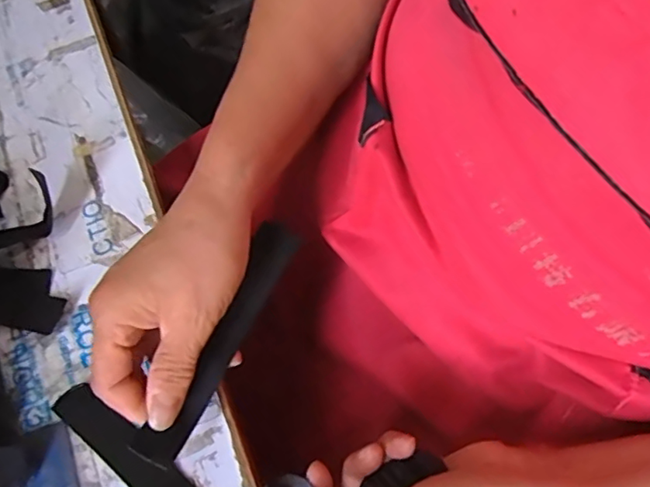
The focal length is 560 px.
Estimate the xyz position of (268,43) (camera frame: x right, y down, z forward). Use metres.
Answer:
(-0.033, -0.118, 0.332)

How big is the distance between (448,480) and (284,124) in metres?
0.21

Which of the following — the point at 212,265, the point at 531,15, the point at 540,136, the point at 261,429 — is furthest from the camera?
the point at 261,429

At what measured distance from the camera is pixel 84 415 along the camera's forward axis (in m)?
0.33

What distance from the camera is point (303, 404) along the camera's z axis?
473mm

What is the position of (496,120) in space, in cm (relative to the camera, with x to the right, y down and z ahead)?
(8.1, -5.8, 26.7)

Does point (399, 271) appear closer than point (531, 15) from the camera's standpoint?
No

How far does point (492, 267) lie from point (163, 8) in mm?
746

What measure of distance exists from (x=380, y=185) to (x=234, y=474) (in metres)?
0.18

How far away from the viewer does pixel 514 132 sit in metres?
0.26

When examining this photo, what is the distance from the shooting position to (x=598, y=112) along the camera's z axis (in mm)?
186

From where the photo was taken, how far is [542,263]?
0.27 meters

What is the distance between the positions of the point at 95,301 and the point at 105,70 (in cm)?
21.6

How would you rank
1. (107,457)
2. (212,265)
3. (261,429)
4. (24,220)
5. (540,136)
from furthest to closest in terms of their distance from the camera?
(261,429), (24,220), (107,457), (212,265), (540,136)

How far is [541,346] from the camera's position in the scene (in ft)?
0.99

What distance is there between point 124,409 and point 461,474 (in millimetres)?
173

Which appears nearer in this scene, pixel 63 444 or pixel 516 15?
pixel 516 15

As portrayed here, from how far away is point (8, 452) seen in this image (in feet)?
0.99

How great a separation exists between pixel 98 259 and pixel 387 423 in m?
0.23

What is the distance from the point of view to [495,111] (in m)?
0.27

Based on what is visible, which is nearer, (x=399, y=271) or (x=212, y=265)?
(x=212, y=265)

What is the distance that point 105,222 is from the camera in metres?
0.37

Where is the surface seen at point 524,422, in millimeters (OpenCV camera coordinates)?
(118, 106, 333)
